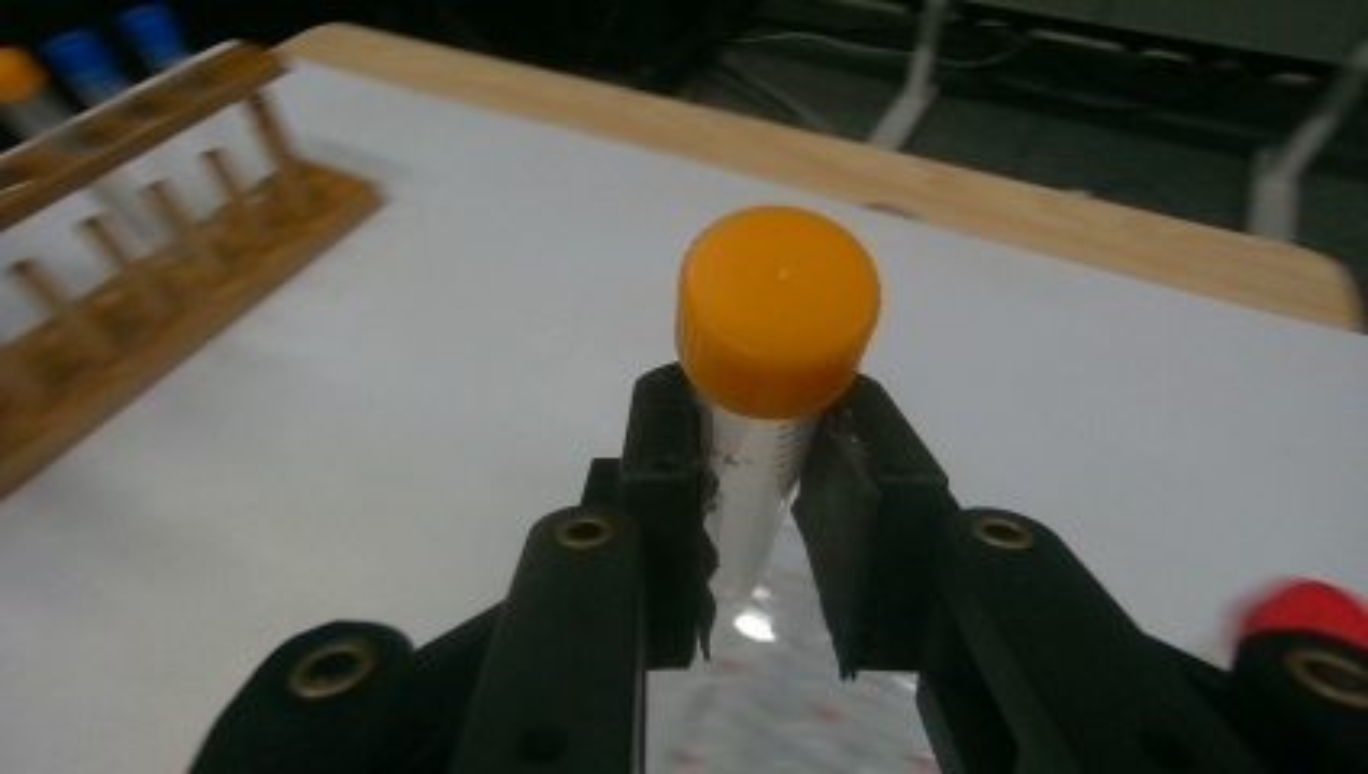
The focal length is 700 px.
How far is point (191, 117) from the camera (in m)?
0.34
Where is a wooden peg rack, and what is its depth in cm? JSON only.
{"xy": [117, 333], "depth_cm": 33.4}
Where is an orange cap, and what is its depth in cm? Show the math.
Location: (775, 317)
Endpoints: (740, 410), (806, 214)
Size in pixels = √((806 − 740)² + (410 − 214)²) = 207 px
Real size ≈ 1.8 cm
Depth = focal length × real size / size in pixels = 700 × 1.8 / 207 = 6.1 cm
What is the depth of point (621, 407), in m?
0.32
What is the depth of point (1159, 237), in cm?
42.0
